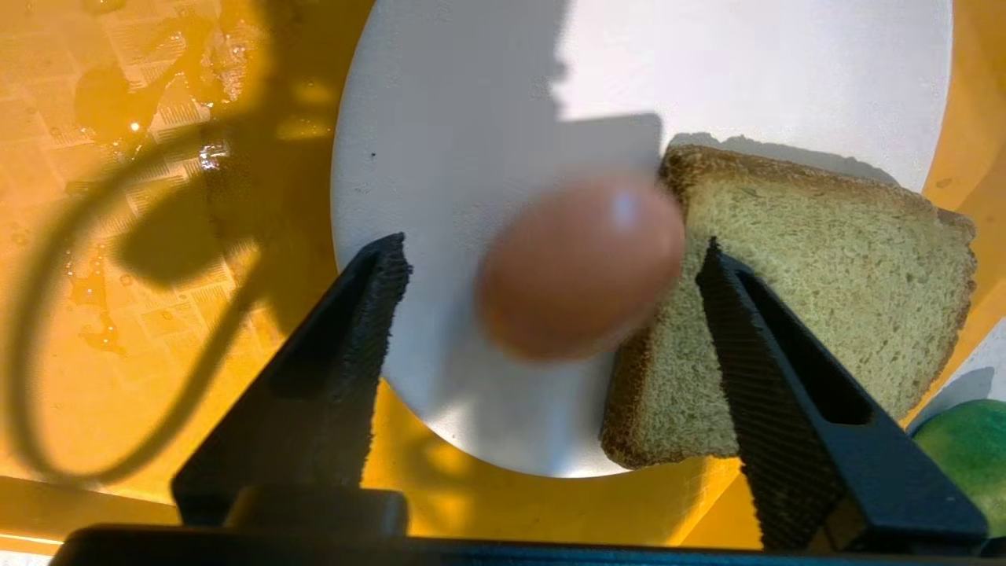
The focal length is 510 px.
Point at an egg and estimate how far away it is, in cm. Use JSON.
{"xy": [581, 262], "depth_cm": 13.2}
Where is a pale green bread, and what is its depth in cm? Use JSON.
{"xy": [857, 250], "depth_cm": 16.2}
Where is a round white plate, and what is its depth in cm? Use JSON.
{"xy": [512, 93], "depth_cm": 12.2}
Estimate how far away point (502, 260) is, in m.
0.137
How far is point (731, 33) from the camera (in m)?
0.139
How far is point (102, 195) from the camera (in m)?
0.110
